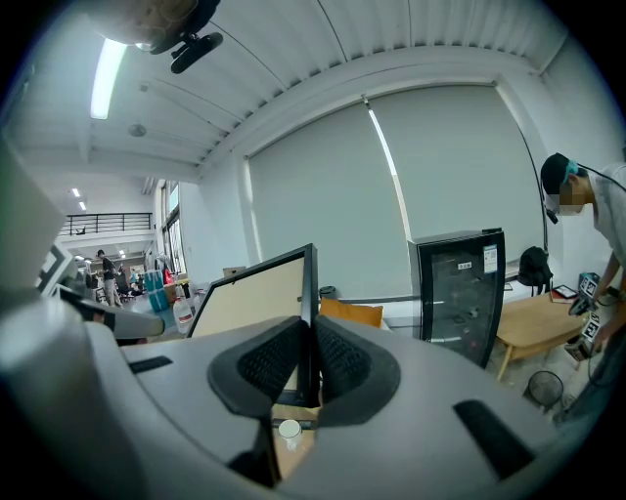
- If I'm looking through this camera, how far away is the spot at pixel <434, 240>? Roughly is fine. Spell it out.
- Fifty-one centimetres
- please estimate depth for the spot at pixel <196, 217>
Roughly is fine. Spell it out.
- Two hundred nineteen centimetres
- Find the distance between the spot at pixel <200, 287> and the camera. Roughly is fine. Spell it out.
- One hundred ninety-eight centimetres
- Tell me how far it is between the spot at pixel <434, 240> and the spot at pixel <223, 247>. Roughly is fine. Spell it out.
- Two hundred twenty-six centimetres
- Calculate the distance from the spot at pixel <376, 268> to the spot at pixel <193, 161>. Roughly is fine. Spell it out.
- Three hundred centimetres
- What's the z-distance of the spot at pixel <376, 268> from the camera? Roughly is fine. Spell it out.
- One hundred twenty-nine centimetres
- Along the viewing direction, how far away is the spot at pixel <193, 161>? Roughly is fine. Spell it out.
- One hundred seventy-six centimetres
